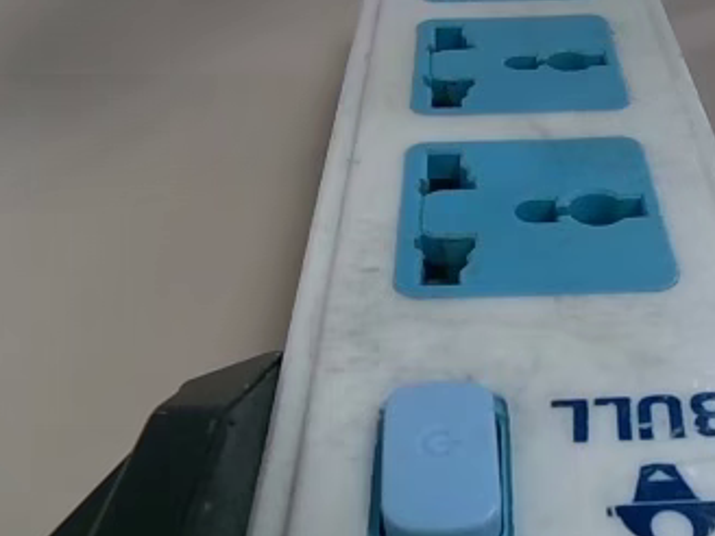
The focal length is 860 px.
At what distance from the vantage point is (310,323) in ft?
0.33

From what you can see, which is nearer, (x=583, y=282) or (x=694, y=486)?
(x=694, y=486)

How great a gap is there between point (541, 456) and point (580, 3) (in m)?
0.11

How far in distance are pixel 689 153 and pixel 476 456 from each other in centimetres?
6.5

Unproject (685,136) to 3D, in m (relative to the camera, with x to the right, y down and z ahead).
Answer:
(0.048, -0.019, 0.122)

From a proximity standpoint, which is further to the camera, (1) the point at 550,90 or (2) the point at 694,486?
(1) the point at 550,90

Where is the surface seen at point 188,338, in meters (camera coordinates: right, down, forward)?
(-0.028, 0.012, 0.148)

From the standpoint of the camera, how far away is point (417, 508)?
0.240 feet

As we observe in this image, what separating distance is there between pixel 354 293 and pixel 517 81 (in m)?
0.06

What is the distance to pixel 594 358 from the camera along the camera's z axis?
3.49 inches

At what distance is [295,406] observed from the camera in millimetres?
89

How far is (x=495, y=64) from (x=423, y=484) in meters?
0.09

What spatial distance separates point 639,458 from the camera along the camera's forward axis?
0.08 meters

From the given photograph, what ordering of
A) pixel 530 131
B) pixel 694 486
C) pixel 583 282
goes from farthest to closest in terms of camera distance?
pixel 530 131 > pixel 583 282 > pixel 694 486

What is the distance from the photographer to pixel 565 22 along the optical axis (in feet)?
0.52

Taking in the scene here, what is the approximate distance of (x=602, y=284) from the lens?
0.320 feet

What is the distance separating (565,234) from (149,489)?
0.195 ft

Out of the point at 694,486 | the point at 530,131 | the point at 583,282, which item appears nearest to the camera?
the point at 694,486

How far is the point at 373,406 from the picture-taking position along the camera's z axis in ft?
0.28

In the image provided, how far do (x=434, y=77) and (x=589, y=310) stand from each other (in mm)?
63

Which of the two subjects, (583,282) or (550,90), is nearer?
(583,282)

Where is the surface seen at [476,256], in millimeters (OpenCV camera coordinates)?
(15, -1, 105)

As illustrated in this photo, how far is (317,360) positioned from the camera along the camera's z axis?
9.4 centimetres
